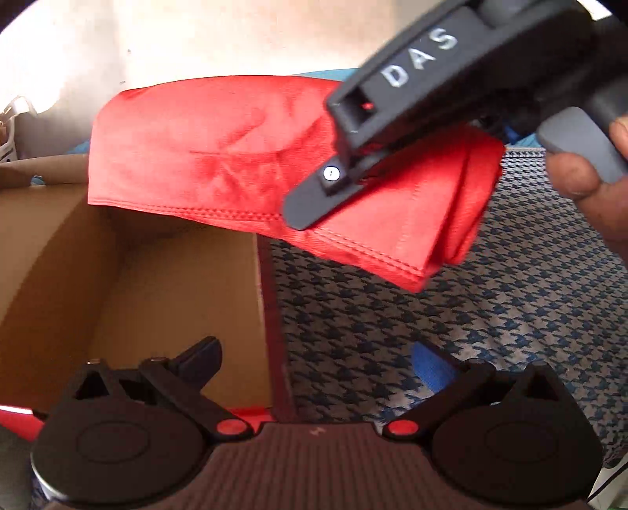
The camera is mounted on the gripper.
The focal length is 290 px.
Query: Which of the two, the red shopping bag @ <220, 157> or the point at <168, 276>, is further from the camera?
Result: the point at <168, 276>
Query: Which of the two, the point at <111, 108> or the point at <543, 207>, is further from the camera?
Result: the point at <543, 207>
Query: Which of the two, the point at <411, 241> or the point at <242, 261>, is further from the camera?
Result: the point at <242, 261>
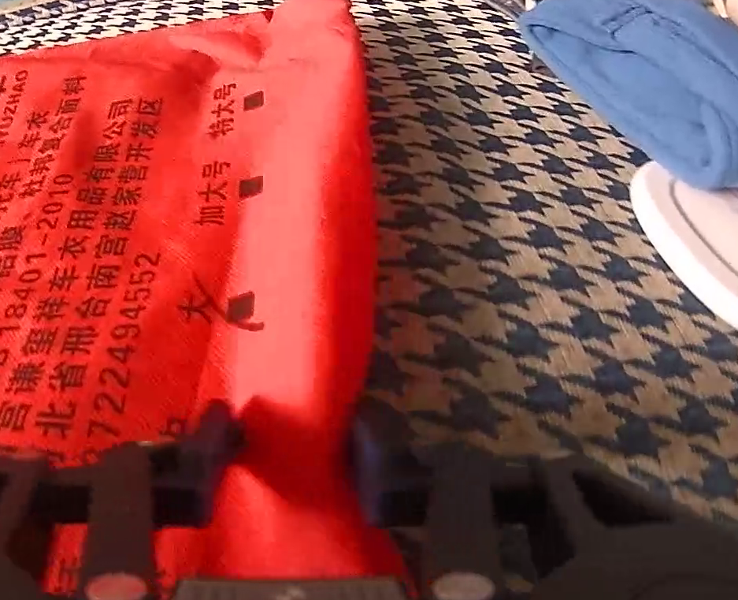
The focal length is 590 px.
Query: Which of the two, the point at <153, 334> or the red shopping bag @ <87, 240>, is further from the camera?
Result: the red shopping bag @ <87, 240>
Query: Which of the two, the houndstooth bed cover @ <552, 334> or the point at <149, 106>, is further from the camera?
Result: the point at <149, 106>
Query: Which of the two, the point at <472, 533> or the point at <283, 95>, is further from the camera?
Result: the point at <283, 95>
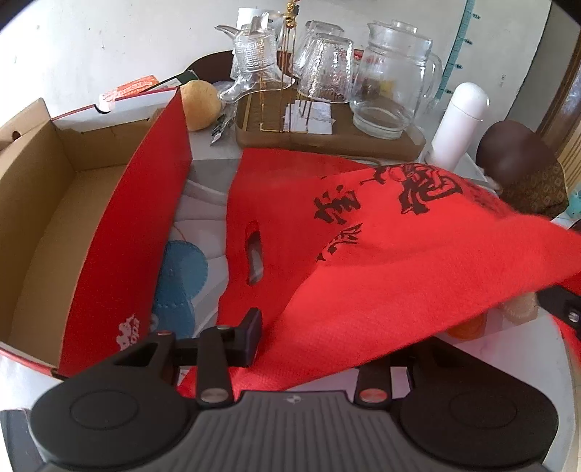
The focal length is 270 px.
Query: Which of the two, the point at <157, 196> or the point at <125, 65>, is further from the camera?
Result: the point at <125, 65>
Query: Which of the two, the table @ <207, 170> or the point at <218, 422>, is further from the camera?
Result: the table @ <207, 170>
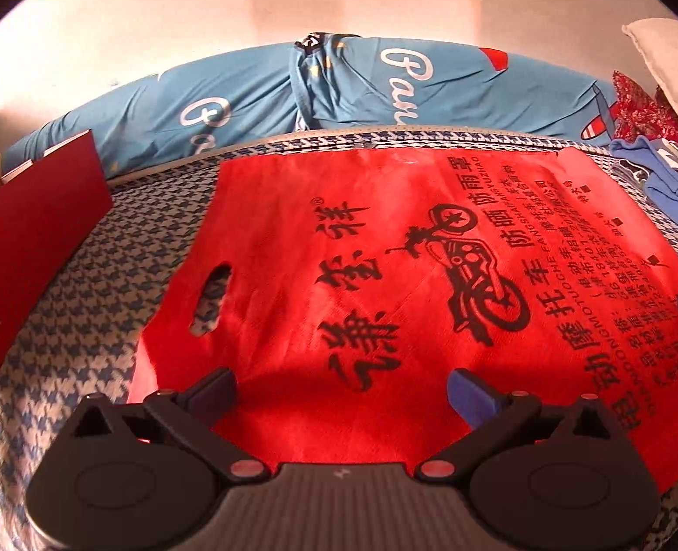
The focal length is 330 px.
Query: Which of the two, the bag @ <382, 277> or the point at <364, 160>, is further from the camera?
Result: the point at <364, 160>
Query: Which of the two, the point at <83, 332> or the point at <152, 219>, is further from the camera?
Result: the point at <152, 219>
